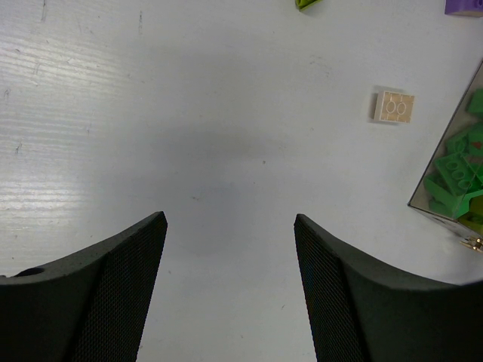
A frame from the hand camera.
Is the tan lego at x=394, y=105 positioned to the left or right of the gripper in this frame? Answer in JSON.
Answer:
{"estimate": "right"}
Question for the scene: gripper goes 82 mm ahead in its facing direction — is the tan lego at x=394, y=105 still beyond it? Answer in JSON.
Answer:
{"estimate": true}
